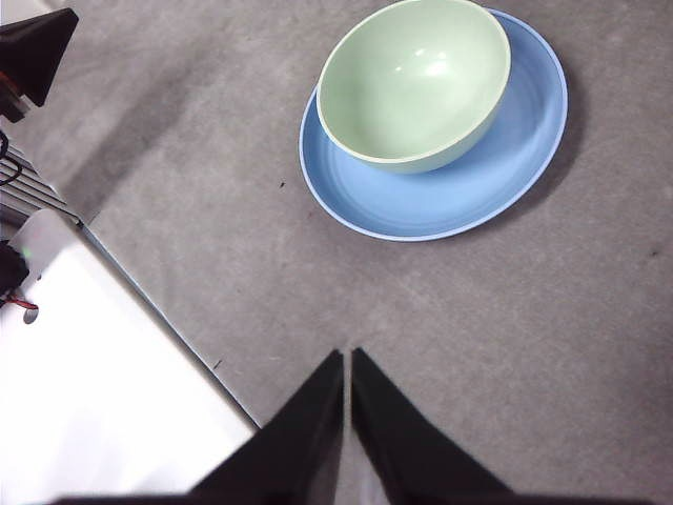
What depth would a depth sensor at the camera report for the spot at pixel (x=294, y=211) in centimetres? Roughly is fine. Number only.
40
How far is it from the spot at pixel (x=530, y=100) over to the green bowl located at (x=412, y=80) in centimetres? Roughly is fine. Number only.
9
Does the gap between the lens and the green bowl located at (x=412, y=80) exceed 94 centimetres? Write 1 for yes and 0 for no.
0
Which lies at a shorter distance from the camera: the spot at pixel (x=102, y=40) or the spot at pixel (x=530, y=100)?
spot at pixel (x=530, y=100)
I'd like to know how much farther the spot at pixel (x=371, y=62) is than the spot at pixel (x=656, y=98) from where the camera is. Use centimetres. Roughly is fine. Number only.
6
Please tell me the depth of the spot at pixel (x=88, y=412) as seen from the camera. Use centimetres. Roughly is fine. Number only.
40
